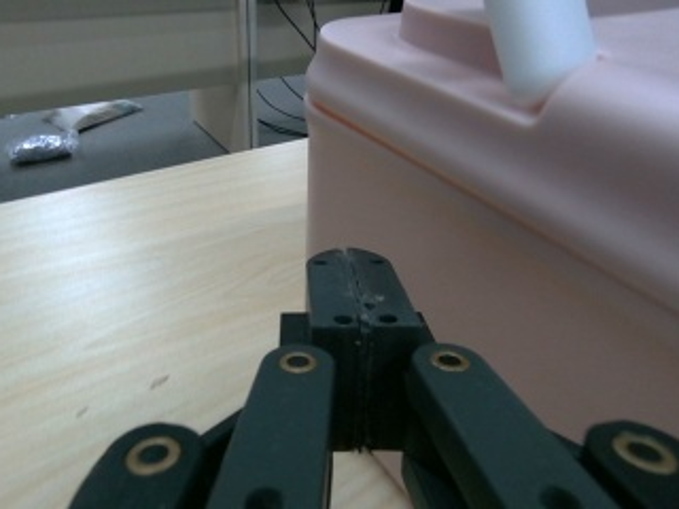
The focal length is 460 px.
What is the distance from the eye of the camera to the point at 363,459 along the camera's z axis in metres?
0.181

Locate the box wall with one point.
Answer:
[582, 213]

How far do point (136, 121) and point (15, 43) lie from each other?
833 millimetres

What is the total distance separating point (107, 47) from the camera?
4.030 ft

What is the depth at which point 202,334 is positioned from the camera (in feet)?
0.725

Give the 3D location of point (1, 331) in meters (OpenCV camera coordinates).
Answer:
(-0.160, 0.037, 0.205)

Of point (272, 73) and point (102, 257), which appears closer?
point (102, 257)

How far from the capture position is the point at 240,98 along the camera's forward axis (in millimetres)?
1579

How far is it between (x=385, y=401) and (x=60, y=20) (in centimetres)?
140.9

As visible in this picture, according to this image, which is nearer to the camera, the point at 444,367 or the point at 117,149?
the point at 444,367

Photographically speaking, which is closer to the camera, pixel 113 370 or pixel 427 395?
pixel 427 395

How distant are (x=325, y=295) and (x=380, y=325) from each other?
0.015 m

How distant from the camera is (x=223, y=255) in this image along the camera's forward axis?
273 mm

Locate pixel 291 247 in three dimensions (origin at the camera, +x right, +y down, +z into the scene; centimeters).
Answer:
(-3.0, -0.5, 28.7)

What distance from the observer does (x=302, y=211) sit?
0.325 m

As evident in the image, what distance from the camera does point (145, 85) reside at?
1.354 m

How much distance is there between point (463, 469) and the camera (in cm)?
5.5

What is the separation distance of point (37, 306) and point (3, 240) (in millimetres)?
71
